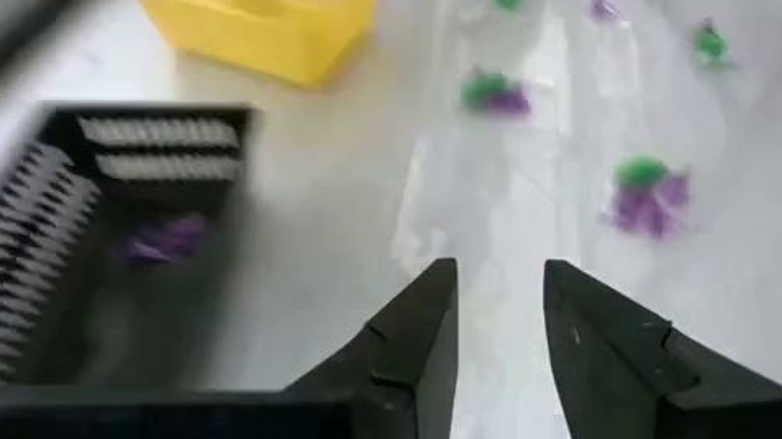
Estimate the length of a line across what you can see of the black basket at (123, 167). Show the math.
True size ≈ 12.8 cm
Edge pixels: (87, 107), (87, 357)
Size in the image = 357 - 107 = 250 px
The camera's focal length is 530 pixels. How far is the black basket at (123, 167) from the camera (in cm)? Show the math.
Depth = focal length * true size / size in the image = 530 * 12.8 / 250 = 27.1 cm
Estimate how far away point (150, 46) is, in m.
0.396
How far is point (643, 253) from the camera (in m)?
0.300
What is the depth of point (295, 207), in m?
0.309
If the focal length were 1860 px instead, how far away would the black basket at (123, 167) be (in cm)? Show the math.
Depth = focal length * true size / size in the image = 1860 * 12.8 / 250 = 95.2 cm
